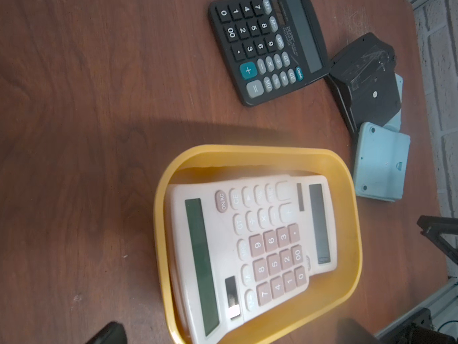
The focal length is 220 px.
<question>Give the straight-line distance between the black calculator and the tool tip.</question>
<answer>311 millimetres</answer>
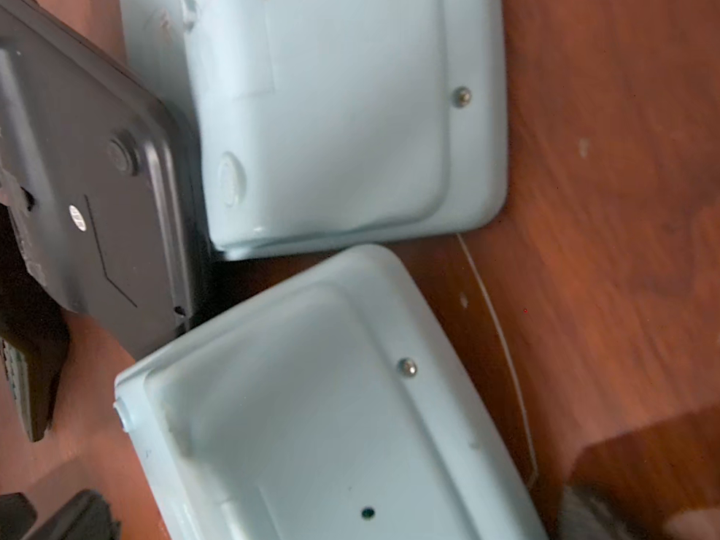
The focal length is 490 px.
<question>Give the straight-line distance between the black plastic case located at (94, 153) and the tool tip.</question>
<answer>106 millimetres</answer>
